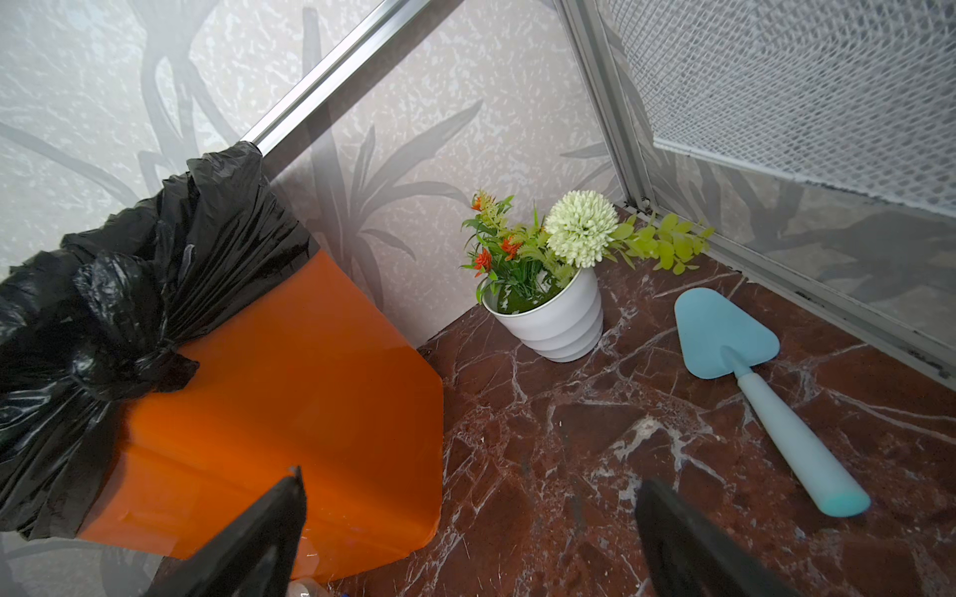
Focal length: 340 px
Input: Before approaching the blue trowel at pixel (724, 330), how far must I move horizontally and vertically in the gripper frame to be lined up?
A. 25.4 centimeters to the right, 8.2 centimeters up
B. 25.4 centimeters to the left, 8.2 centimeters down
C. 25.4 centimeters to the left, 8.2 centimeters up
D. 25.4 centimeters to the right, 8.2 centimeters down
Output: D
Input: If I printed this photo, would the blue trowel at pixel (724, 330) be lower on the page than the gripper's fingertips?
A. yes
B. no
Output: B
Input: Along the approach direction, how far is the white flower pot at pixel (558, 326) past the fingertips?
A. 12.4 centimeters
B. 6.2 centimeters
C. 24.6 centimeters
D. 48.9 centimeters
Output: C
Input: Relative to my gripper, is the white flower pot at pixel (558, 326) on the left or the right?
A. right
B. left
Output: A
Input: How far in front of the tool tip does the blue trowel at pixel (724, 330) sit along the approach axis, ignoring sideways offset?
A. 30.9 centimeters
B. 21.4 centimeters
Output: B
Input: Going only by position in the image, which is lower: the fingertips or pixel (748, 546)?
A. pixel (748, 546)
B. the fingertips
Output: A
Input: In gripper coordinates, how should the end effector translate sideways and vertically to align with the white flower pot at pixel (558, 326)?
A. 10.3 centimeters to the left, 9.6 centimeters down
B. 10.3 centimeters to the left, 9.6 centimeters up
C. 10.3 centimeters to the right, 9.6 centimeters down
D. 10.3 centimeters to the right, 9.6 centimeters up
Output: C
